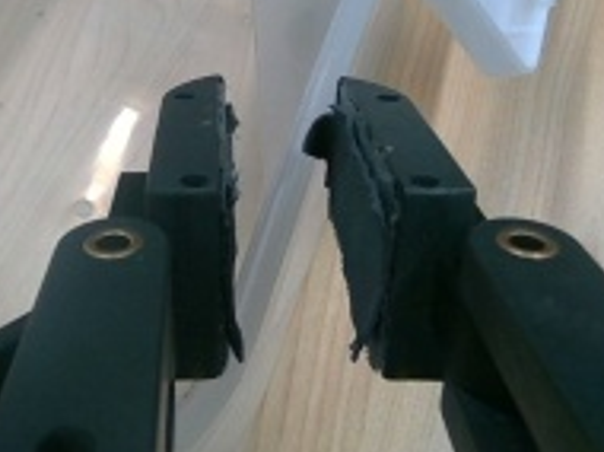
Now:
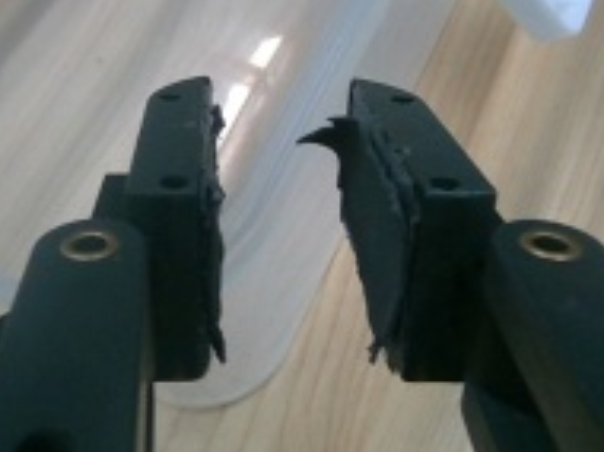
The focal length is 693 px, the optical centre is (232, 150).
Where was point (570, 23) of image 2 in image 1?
[525, 55]
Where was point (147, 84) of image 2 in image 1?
[45, 130]
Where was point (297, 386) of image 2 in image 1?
out of view
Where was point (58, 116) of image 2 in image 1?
out of view
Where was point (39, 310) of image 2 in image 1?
on the gripper
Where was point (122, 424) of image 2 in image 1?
on the gripper
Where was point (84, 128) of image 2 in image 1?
out of view
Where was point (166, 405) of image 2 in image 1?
out of view
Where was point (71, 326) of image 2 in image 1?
on the gripper
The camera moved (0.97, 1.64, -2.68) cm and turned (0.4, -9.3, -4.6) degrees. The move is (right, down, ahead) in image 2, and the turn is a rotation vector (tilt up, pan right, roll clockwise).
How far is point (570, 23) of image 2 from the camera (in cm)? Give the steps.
Match in image 1: (525, 55)
Lens distortion: small
Corrected for the turn = (525, 55) rotated by (-0.4, 9.3, 4.6) degrees = (676, 82)
Disparity in x = 676 - 570 = 106 px
Pixels from centre = 676 - 232 = 444 px
Depth = (focal length * move right - pixels from centre * move ahead) / disparity = (693 * 0.97 - 444 * (-2.68)) / 106 = (672.21 - (-1189.92)) / 106 = 1862.13 / 106 = 17.6 cm
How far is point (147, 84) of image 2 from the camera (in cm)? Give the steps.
Match in image 1: (45, 130)
Lens distortion: small
Corrected for the turn = (45, 130) rotated by (-0.4, 9.3, 4.6) degrees = (163, 125)
Disparity in y = 125 - 84 = 41 px
Pixels from centre = 125 - 150 = -25 px
Depth = (focal length * move down - pixels from centre * move ahead) / disparity = (693 * 1.64 - (-25) * (-2.68)) / 41 = (1136.52 - 67) / 41 = 1069.52 / 41 = 26.1 cm
